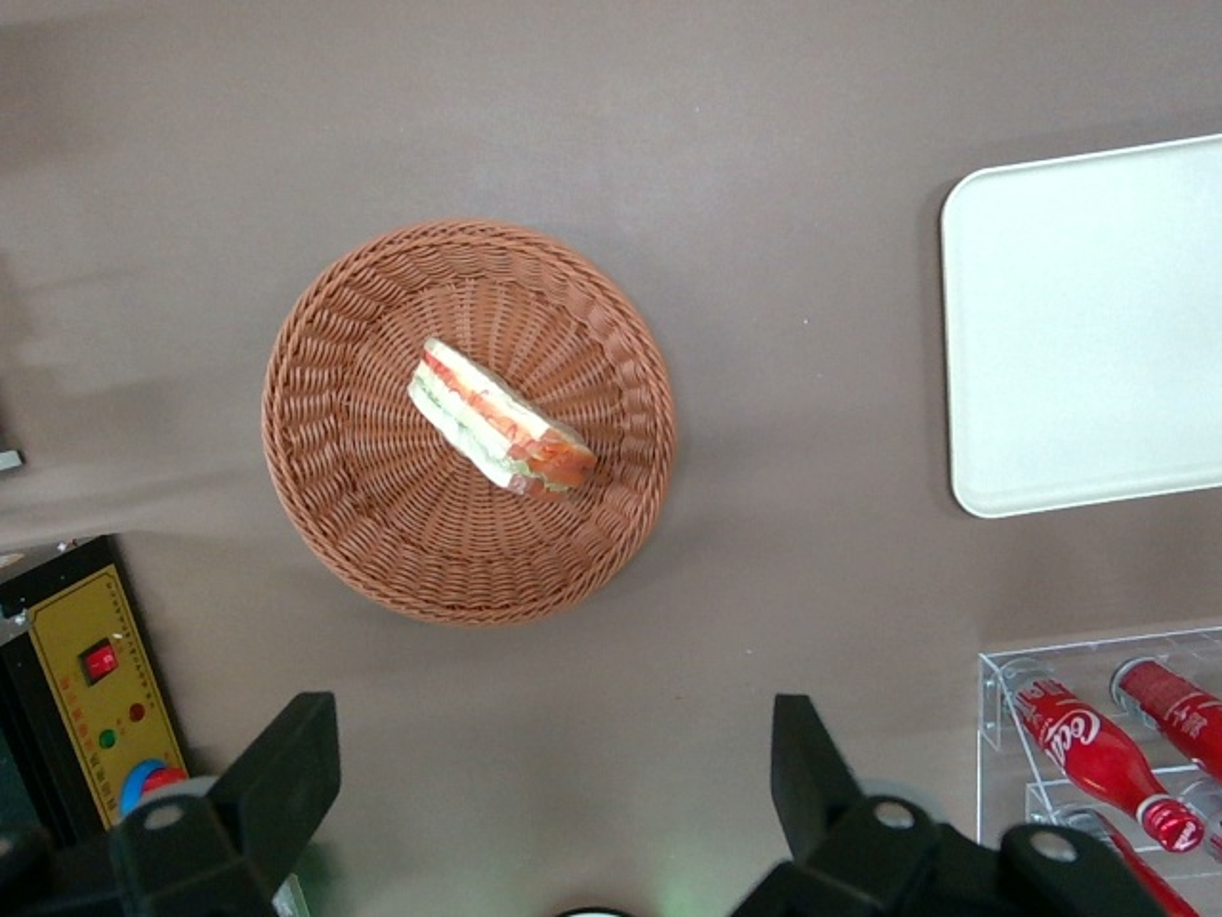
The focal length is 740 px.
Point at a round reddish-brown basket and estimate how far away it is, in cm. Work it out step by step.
Pixel: (354, 449)
Opposite edges: (262, 423), (674, 423)
Size in pixels = 674 − 262 = 412 px
True size ≈ 29.1 cm
Distance = focal length × true size / size in pixels = 740 × 29.1 / 412 = 52.3 cm
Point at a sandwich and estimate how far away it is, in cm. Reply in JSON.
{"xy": [501, 415], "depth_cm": 48.3}
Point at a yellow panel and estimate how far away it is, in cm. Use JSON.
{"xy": [94, 686], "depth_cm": 54.9}
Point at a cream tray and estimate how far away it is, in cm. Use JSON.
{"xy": [1089, 327], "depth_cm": 55.9}
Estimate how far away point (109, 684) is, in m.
0.563
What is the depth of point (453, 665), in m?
0.624
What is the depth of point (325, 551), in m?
0.543
